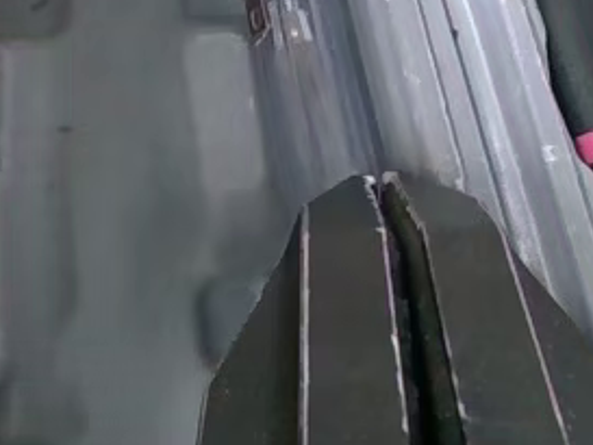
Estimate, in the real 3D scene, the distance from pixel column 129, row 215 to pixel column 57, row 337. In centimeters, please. approx. 1.8 centimeters
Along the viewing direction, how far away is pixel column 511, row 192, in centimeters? approx. 10.3 centimeters
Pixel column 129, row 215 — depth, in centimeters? approx. 11.1 centimeters
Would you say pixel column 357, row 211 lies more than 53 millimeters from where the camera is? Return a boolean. true
